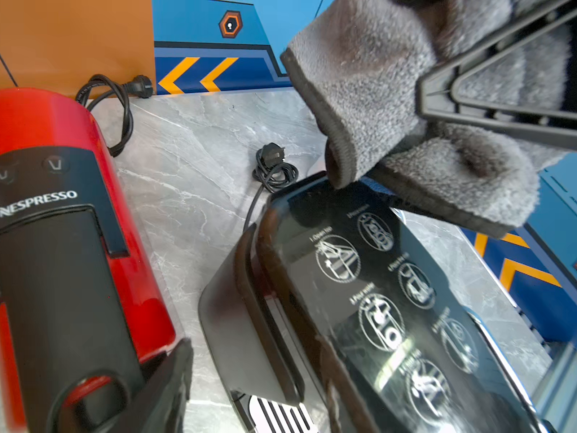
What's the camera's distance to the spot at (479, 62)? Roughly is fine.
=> ~11 cm
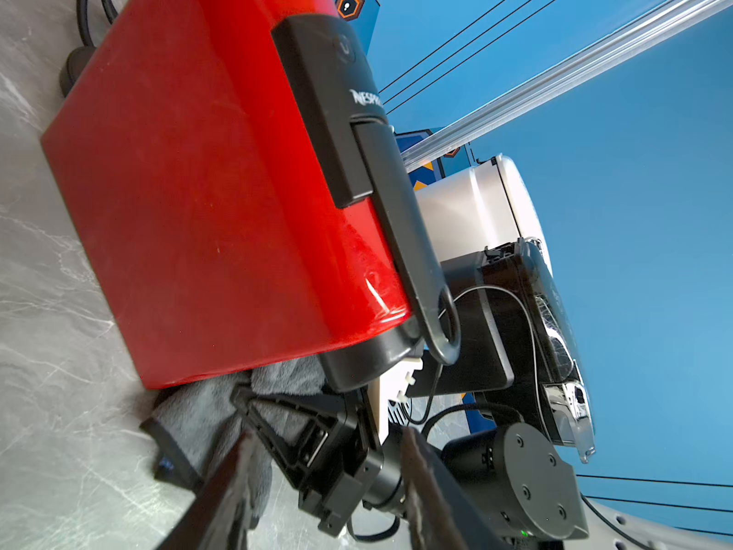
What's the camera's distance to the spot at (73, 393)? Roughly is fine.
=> ~17 cm
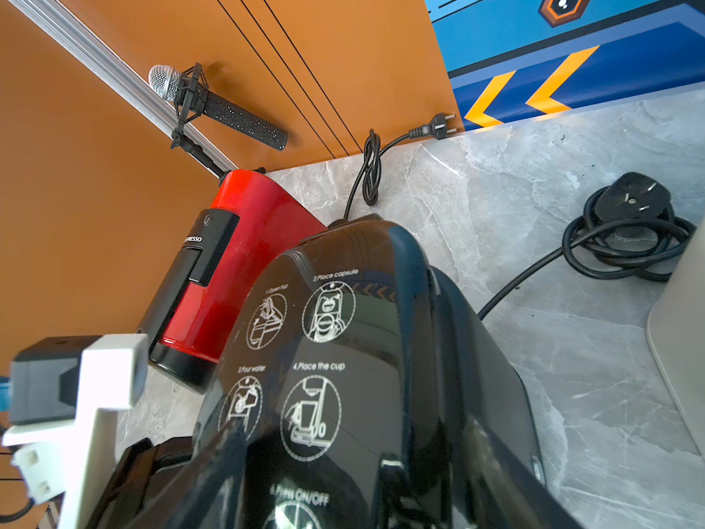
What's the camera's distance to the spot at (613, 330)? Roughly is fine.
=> ~26 cm
